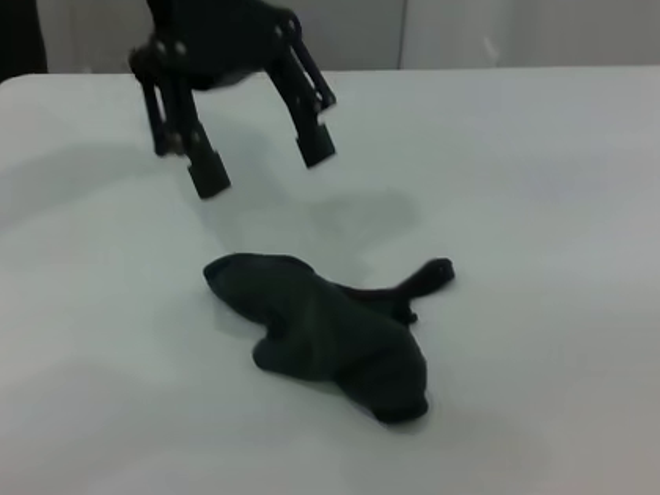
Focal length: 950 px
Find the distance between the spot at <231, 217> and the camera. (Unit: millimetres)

Approx. 586 mm

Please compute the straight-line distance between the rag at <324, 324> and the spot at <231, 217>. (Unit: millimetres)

Approx. 155 mm

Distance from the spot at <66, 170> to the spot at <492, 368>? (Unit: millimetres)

Approx. 309 mm

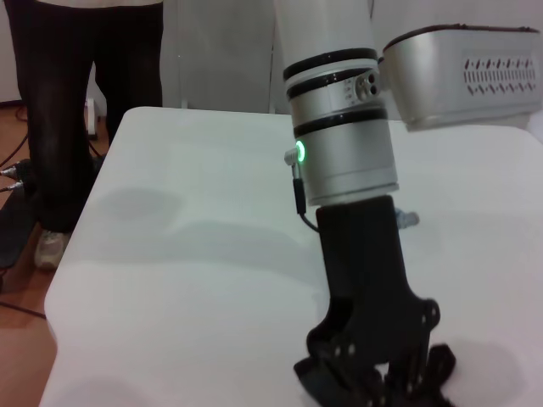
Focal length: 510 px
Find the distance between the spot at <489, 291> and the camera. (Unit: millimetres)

Approx. 461 mm

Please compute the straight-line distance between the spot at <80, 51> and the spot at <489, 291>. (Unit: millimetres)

Approx. 1047 mm

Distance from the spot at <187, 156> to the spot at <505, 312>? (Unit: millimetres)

Approx. 371 mm

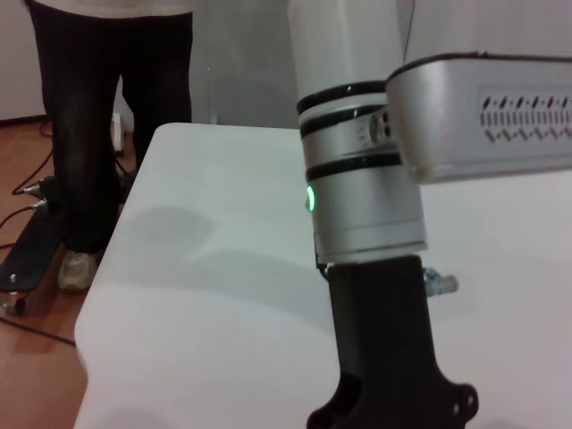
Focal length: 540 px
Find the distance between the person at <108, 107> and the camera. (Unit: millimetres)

Approx. 1274 mm

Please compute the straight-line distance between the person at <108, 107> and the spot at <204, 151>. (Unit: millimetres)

Approx. 729 mm

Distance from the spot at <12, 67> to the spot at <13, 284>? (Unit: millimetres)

Approx. 1011 mm

